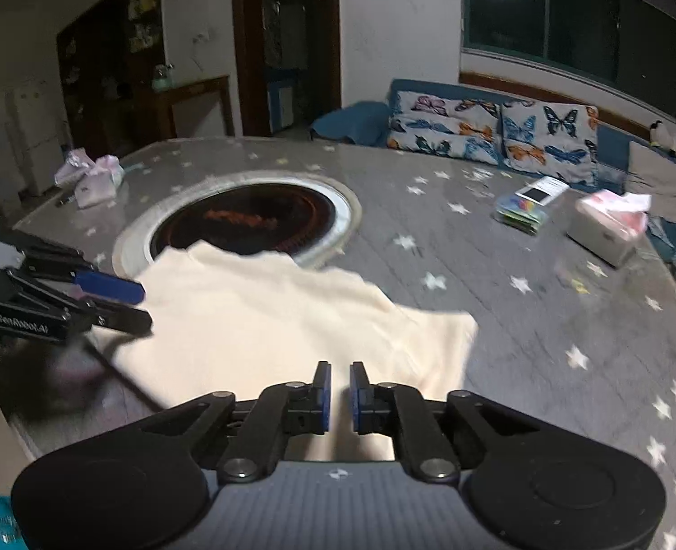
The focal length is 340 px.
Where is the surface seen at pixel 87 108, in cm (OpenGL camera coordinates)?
(-302.6, 206.2, -283.7)

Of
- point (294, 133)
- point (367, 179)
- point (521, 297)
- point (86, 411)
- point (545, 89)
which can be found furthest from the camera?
point (294, 133)

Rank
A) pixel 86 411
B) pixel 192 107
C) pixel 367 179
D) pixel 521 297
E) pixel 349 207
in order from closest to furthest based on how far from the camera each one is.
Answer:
pixel 86 411, pixel 521 297, pixel 349 207, pixel 367 179, pixel 192 107

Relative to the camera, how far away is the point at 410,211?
1.323 ft

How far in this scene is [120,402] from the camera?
191 mm

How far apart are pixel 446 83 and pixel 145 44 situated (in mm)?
2805

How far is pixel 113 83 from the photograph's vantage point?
262.9cm

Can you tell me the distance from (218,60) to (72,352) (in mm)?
2724

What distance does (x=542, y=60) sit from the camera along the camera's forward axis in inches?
74.03

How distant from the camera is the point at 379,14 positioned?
1643 millimetres

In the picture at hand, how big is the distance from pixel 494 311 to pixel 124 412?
298 mm

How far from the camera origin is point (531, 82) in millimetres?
1810

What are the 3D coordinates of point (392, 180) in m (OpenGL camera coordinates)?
(0.081, 0.141, -0.484)

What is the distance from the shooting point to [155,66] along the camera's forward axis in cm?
218.6

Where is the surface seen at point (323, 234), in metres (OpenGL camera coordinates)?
(-0.016, 0.044, -0.368)

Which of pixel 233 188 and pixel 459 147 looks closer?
pixel 233 188

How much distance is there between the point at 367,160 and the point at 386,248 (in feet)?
0.912

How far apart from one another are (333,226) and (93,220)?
397mm

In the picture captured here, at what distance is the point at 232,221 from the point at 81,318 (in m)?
0.269

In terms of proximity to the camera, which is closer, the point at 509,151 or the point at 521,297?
the point at 521,297

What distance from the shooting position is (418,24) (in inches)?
63.46

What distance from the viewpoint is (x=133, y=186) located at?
535 mm

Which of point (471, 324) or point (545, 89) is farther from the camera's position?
point (545, 89)
